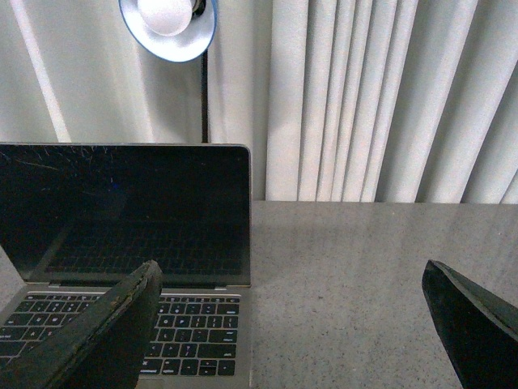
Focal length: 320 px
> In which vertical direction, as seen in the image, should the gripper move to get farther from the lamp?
down
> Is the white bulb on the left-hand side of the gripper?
yes
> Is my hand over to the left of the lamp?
no
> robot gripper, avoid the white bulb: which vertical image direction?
down
